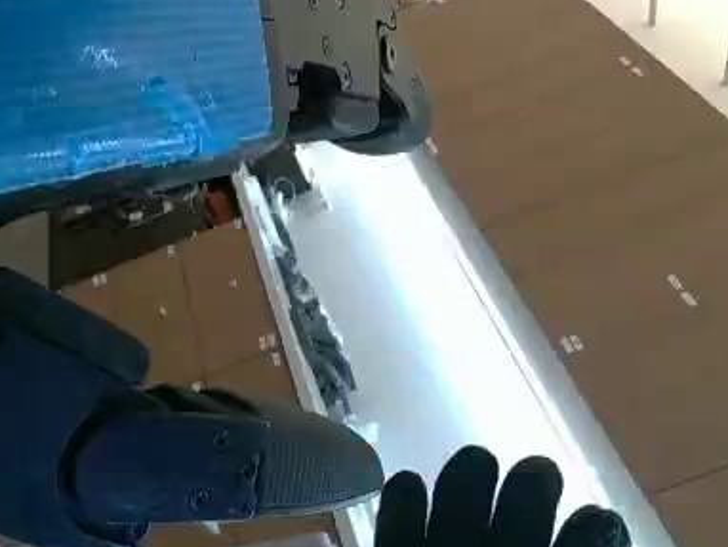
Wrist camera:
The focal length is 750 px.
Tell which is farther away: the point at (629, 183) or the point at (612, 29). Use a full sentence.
Ranking the point at (629, 183) and the point at (612, 29) by depth, the farther comes out as the point at (612, 29).
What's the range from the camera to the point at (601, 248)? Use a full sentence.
The distance from the camera to the point at (601, 248) is 7.7ft.
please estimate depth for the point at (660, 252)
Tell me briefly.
The point at (660, 252) sits 7.5ft from the camera.
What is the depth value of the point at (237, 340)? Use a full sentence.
From where the picture was taken, the point at (237, 340) is about 8.1ft away.
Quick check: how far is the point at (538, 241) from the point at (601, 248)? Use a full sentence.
Taking depth into account, the point at (538, 241) and the point at (601, 248) are 0.6ft apart.
